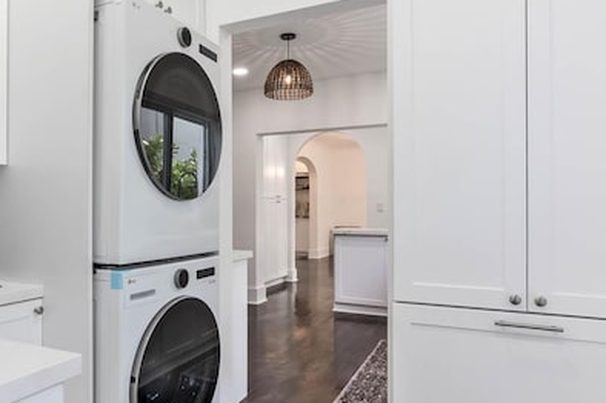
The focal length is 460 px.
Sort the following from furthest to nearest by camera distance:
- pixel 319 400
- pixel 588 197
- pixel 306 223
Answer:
pixel 306 223
pixel 319 400
pixel 588 197

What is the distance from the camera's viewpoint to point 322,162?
35.8 feet

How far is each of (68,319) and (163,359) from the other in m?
0.41

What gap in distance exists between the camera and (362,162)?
11440mm

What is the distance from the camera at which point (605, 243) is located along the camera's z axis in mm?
1401

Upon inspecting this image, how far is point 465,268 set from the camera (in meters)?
1.51

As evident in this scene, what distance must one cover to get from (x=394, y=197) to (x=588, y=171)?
52cm

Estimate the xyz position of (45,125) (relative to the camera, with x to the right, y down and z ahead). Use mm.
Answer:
(-998, -296, 1642)

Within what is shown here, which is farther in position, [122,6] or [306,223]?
[306,223]

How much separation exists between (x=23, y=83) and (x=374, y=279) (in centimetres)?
440

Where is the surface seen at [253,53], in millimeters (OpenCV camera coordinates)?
(-537, -1533, 4707)

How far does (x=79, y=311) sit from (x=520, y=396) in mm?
1440

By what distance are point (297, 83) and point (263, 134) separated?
2105mm

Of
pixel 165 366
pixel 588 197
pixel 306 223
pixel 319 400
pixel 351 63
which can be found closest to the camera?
pixel 588 197

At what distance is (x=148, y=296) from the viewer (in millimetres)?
1662

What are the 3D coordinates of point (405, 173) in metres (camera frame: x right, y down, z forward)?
(0.32, -0.09, 1.57)

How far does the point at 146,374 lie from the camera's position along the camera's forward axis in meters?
1.66

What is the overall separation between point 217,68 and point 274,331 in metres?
3.11

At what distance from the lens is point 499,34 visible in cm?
149

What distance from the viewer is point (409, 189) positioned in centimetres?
157

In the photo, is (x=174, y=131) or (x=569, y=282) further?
(x=174, y=131)

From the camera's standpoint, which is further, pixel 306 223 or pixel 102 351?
pixel 306 223

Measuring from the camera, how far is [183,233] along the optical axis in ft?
6.21
